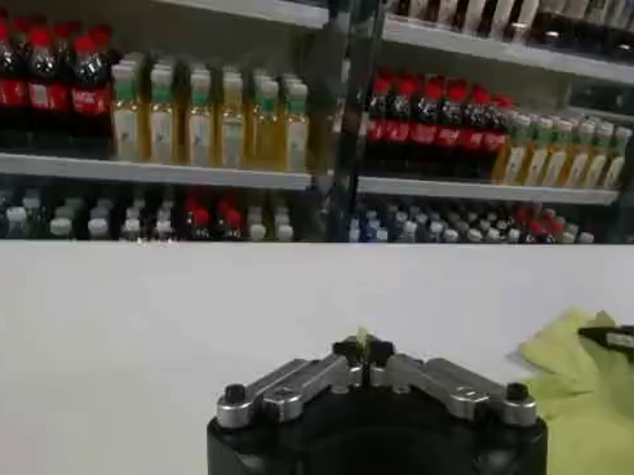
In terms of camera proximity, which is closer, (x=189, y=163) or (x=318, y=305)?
(x=318, y=305)

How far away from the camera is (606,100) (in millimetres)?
1381

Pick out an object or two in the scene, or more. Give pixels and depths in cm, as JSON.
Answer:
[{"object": "shirt", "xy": [607, 405], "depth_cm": 34.1}]

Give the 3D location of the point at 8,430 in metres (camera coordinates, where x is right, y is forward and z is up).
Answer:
(-0.184, 0.260, -0.115)

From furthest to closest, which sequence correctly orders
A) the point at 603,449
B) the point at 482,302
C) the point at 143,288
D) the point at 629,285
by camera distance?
1. the point at 629,285
2. the point at 482,302
3. the point at 143,288
4. the point at 603,449

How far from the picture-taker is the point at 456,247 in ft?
1.962

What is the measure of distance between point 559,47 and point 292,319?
3.790 ft

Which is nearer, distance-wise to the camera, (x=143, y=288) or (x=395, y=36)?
(x=143, y=288)

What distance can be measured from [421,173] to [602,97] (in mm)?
807

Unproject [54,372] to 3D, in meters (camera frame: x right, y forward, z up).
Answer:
(-0.183, 0.304, -0.095)

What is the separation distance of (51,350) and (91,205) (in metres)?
0.838

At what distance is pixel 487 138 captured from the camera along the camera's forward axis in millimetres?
1118

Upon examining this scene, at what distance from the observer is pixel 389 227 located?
4.010 ft

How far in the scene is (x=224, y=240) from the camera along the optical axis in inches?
41.00

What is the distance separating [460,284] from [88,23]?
108.7cm

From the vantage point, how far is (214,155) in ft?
3.197

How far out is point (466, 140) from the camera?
43.32 inches

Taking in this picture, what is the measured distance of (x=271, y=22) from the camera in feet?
3.805
